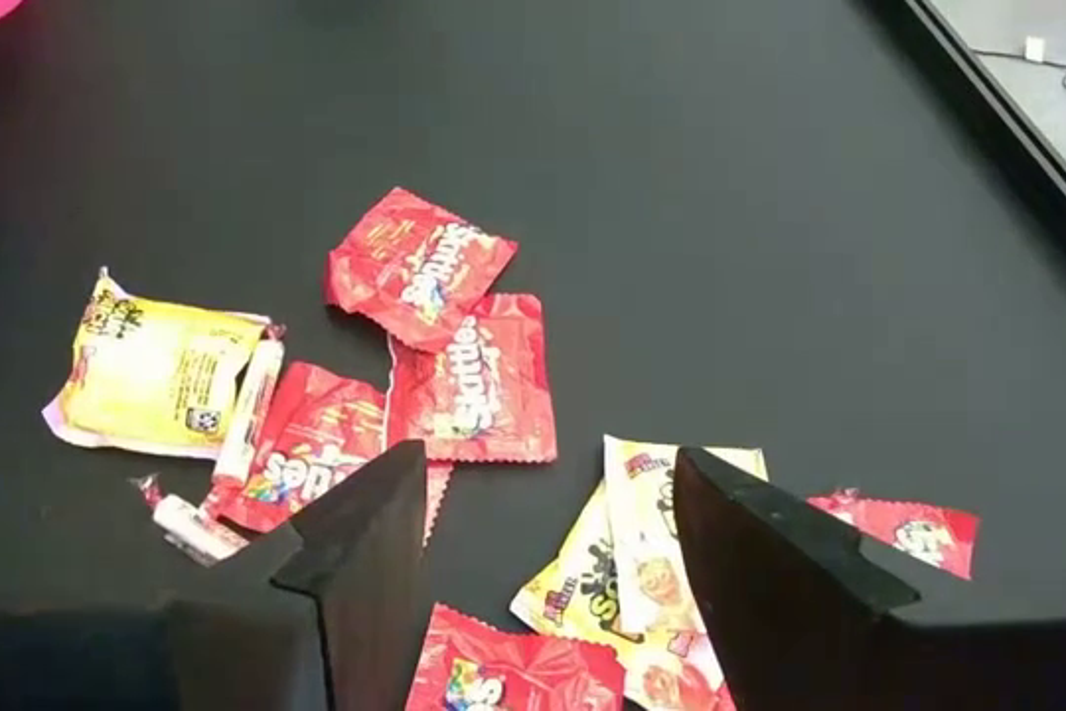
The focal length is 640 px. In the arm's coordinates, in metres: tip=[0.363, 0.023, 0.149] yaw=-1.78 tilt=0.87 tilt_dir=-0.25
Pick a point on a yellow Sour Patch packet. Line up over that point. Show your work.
Yellow Sour Patch packet: at (565, 603)
Spot straight below the gripper: (508, 601)
Gap right in the image ≈ 0.022 m
Gap up in the image ≈ -0.001 m
Image right, in the arm's axes = (cos(yaw), sin(yaw)) = (cos(-1.78), sin(-1.78)) = (-0.208, -0.978)
Image up, in the arm's axes = (-sin(yaw), cos(yaw)) = (0.978, -0.208)
Move = gap right × image right + gap up × image up = 0.022 × (-0.208, -0.978) + (-0.001) × (0.978, -0.208) = (-0.006, -0.021) m
Goal = tip + move = (0.363, 0.023) + (-0.006, -0.021) = (0.357, 0.002) m
Distance to move = √((-0.006)² + (-0.021)²) = 0.022 m
Lined up to begin with (within 0.02 m)? 0.022 ≥ 0.02, so no
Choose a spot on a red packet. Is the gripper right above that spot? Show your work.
Red packet: at (417, 263)
Spot straight below the gripper: (508, 601)
Gap right in the image ≈ -0.043 m
Gap up in the image ≈ 0.147 m
Image right, in the arm's axes = (cos(yaw), sin(yaw)) = (cos(-1.78), sin(-1.78)) = (-0.208, -0.978)
Image up, in the arm's axes = (-sin(yaw), cos(yaw)) = (0.978, -0.208)
Move = gap right × image right + gap up × image up = -0.043 × (-0.208, -0.978) + 0.147 × (0.978, -0.208) = (0.153, 0.011) m
Goal = tip + move = (0.363, 0.023) + (0.153, 0.011) = (0.516, 0.034) m
Distance to move = √(0.153² + 0.011²) = 0.153 m
Lined up (within 0.02 m)? 0.153 ≥ 0.02, so no
